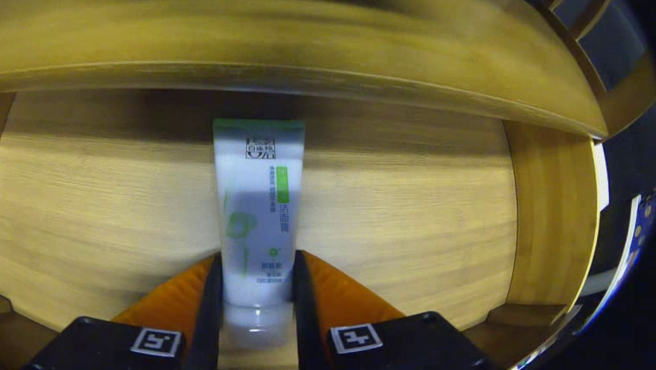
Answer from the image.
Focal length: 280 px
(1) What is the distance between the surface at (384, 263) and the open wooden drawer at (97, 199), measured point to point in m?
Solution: 0.187m.
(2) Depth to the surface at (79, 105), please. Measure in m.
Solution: 0.129m.
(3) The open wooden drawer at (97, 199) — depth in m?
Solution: 0.130m.
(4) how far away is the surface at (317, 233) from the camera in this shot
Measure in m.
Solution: 0.162m.
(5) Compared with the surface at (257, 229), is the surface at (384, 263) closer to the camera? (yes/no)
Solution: No.
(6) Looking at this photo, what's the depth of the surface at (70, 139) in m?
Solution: 0.126m.
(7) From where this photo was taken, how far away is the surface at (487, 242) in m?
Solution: 0.205m.
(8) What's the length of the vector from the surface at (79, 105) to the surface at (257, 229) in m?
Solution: 0.159m.
